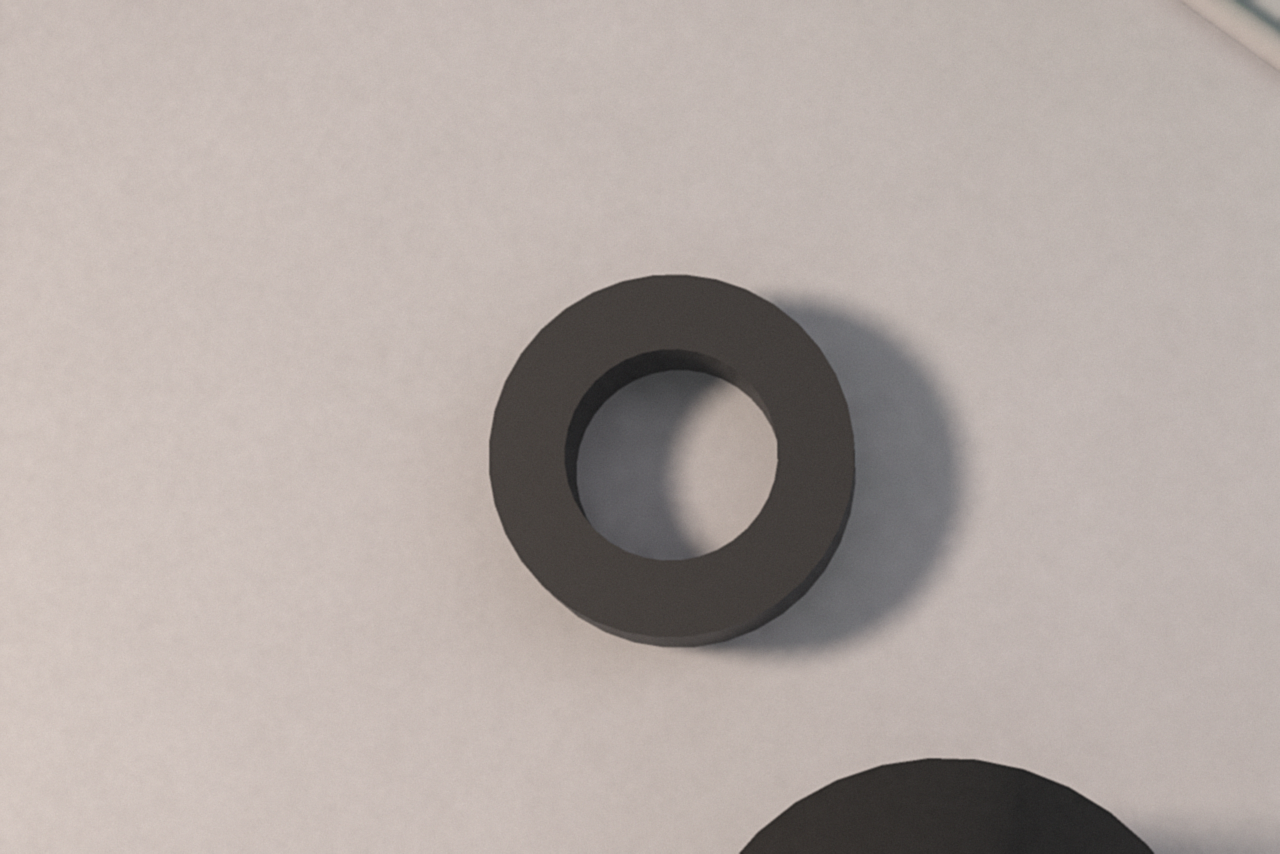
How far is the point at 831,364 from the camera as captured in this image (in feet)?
1.634

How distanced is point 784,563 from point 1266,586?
75 millimetres

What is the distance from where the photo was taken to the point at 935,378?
496 mm

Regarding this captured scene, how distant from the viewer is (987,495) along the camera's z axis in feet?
1.618

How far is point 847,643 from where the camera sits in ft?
1.612

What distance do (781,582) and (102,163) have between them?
0.131 m

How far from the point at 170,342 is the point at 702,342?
8.8cm

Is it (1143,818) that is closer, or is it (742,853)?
(742,853)

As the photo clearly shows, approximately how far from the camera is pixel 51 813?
1.630 ft

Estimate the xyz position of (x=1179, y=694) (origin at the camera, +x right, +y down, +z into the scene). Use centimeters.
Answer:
(8.2, 4.1, 48.6)

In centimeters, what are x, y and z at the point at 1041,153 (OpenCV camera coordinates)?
(6.3, -4.3, 50.1)

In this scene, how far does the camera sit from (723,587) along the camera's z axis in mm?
475

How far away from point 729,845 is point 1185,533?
8.5 centimetres

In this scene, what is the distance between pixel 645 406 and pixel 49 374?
0.095 meters

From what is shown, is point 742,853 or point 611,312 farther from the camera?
point 611,312

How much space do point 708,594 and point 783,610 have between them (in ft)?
0.061

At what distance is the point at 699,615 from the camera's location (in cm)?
47.5

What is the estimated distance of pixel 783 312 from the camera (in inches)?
18.92

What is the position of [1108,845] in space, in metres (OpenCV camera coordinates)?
(0.050, 0.044, 0.338)

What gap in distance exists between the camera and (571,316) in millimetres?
483
